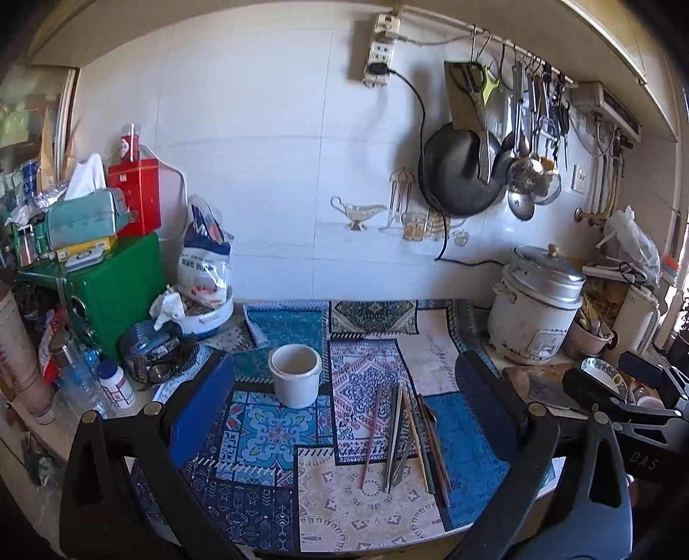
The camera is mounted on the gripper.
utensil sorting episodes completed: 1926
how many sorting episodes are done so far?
1926 episodes

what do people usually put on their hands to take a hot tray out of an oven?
oven mitts

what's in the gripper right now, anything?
nothing, it's empty

Tell which is farther away: the patterned mat at (267, 431) or the spot at pixel (519, 249).
The spot at pixel (519, 249).

What's the camera depth reading for the spot at pixel (319, 243)?
636 mm.

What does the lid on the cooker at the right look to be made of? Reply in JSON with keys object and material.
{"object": "cooker lid", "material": "metal"}

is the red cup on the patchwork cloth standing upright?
upright, but it's white, not red

Depth reading at the spot at pixel (277, 400)?
450 mm.

